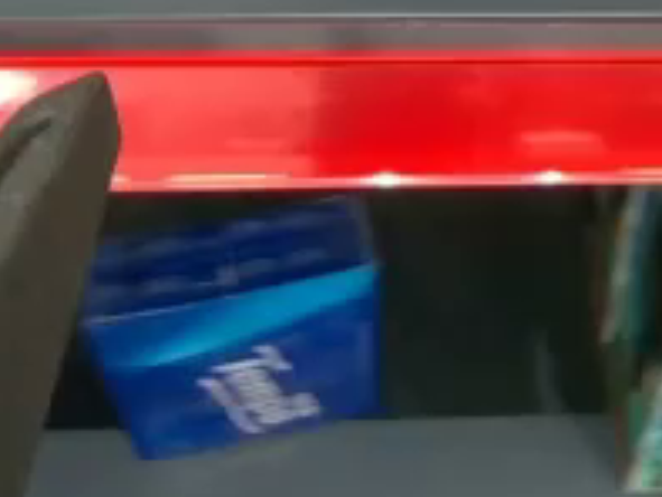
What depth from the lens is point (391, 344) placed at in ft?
2.362

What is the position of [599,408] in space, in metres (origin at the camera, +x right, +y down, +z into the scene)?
(0.168, 0.099, 0.685)

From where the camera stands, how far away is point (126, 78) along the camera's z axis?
0.298 m

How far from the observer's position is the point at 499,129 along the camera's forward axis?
305 mm

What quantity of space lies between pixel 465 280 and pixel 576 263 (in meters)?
0.077

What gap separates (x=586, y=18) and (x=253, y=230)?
312 millimetres

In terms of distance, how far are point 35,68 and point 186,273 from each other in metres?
0.285

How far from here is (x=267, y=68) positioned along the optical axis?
0.297 metres

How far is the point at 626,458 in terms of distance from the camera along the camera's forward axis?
640 mm

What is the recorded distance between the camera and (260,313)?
58.4 cm

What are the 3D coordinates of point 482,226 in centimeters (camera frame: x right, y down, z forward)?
(10.7, -1.5, 76.4)

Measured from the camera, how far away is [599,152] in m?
0.308

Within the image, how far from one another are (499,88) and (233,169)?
77mm

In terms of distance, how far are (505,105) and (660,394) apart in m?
0.296

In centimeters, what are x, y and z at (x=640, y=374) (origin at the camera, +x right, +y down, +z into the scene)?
(16.7, 6.8, 58.9)

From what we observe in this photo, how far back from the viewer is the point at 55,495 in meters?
0.684

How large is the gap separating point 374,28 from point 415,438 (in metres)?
0.424

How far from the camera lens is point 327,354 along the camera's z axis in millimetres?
624
